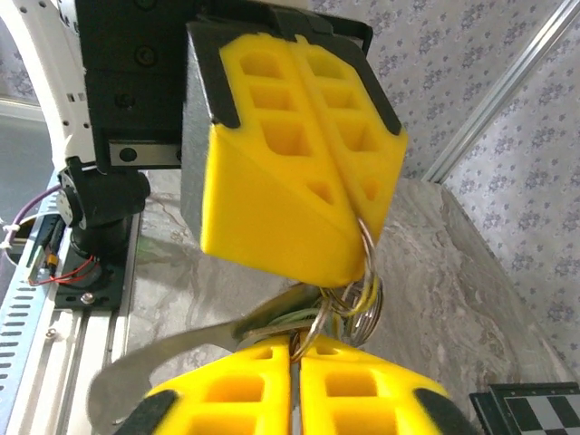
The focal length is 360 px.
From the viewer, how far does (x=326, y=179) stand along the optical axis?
7.3 centimetres

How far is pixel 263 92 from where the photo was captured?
0.271 feet

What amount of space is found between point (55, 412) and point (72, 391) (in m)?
0.022

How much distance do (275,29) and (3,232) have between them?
0.503 metres

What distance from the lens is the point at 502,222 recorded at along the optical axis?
0.787 meters

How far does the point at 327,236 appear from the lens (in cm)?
7.0

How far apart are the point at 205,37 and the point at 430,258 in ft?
2.261

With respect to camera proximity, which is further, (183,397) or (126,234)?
(126,234)

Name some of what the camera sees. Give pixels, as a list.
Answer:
- key (209, 340)
- keyring (362, 294)

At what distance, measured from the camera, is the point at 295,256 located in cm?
7.6

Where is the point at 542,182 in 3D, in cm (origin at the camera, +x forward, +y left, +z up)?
(71.4, -51.2, 7.2)

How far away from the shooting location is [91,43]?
9.6cm

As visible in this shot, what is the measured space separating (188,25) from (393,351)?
1.723ft

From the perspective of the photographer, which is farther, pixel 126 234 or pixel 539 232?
pixel 539 232

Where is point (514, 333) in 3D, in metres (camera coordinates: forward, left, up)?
(0.629, -0.400, -0.207)

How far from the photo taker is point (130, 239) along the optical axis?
0.498m

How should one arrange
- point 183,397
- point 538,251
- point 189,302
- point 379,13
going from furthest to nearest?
point 538,251 > point 379,13 > point 189,302 > point 183,397

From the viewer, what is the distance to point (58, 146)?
36.7 centimetres
